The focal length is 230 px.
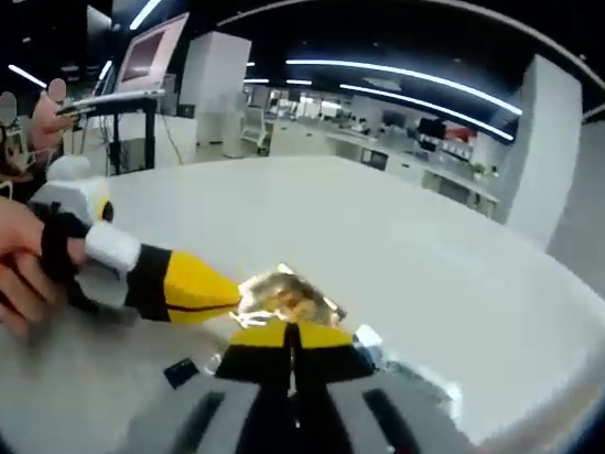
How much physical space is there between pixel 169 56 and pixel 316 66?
5.31 metres

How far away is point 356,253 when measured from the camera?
0.29 m

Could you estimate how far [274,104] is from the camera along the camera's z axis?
4929 mm

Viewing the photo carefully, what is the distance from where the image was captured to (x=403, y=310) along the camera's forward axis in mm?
208

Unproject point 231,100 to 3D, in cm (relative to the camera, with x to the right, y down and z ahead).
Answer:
(-141.7, -259.0, 407.5)

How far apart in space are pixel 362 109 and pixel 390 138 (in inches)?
36.56

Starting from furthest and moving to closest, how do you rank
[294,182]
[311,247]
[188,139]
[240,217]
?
1. [188,139]
2. [294,182]
3. [240,217]
4. [311,247]

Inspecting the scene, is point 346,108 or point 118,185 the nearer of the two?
point 118,185

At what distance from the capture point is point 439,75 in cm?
315.4

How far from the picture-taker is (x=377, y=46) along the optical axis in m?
3.11

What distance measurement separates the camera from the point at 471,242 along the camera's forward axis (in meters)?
0.41

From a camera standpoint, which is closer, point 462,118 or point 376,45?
point 376,45

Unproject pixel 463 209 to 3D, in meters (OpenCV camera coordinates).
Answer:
(0.579, -0.058, 0.683)

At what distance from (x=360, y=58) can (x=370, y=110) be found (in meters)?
1.25

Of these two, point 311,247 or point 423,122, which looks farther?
point 423,122

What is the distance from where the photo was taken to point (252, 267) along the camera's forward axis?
0.749 ft

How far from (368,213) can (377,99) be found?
5205 mm

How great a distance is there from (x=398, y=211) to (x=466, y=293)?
0.897ft

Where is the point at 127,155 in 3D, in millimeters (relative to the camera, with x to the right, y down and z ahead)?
(-1425, -581, 1425)

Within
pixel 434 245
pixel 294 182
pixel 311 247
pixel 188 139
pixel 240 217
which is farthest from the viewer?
pixel 188 139

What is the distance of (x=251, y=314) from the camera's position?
0.13 meters

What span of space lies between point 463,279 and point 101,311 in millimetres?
428

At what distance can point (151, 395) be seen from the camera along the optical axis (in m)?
0.09
